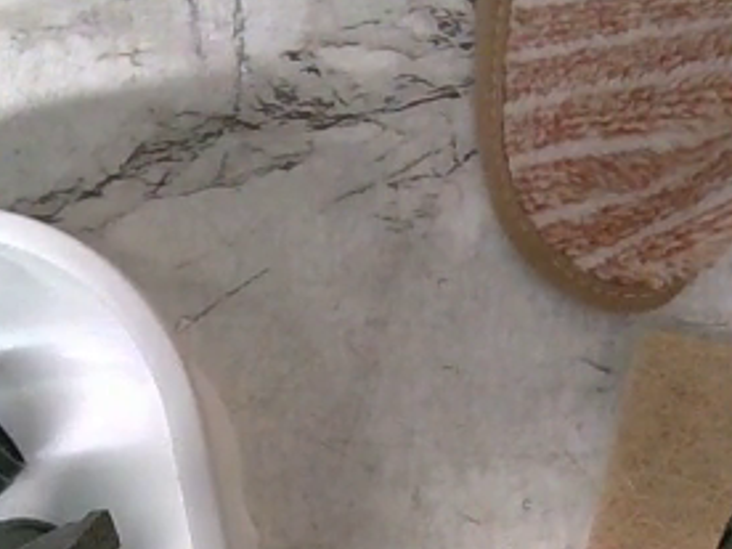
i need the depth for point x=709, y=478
About 211 mm.

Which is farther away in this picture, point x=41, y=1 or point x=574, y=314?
Point x=41, y=1.

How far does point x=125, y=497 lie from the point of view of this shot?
About 238 mm.

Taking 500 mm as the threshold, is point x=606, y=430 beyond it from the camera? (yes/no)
No.

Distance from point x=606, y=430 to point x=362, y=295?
About 63 mm.

